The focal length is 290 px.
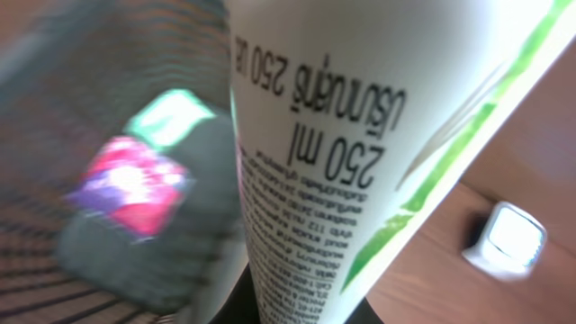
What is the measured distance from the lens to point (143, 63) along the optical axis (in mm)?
467

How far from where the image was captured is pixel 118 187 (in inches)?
18.95

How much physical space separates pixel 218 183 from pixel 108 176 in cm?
17.9

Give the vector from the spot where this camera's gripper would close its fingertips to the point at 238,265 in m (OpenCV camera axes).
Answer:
(-0.083, 0.135, 0.390)

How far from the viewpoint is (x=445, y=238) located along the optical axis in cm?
61.4

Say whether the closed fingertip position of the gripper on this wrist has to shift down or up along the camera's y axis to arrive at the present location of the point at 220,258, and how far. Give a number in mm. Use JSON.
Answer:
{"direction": "down", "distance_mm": 123}

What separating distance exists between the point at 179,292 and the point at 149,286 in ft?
0.15

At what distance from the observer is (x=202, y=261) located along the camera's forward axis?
474 mm

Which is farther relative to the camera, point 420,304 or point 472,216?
point 472,216

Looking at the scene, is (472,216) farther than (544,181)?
Yes

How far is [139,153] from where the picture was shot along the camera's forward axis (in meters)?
0.51

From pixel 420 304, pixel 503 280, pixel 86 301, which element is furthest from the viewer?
pixel 503 280

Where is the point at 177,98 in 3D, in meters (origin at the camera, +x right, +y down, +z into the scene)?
(-0.205, -0.121, 0.540)

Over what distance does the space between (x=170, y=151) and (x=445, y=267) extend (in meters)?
0.58

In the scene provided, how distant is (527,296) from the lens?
605 mm

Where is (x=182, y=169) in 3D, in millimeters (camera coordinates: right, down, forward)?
(-189, 10, 519)

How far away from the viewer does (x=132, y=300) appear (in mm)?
430

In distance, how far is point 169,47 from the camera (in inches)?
18.00

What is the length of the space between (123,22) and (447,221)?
0.70 meters

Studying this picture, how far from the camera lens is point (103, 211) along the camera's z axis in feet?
1.53

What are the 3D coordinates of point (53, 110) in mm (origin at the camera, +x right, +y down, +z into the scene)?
(-313, -71, 385)

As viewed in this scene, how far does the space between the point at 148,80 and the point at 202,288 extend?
356 mm

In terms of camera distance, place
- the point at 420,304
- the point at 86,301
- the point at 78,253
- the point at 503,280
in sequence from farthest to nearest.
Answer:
1. the point at 503,280
2. the point at 420,304
3. the point at 78,253
4. the point at 86,301

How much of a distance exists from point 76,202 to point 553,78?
2.467 feet

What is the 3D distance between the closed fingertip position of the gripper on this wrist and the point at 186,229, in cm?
43.1

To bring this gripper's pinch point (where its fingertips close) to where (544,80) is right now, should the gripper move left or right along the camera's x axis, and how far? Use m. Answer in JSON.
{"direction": "right", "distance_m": 0.384}

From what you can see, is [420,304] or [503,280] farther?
[503,280]
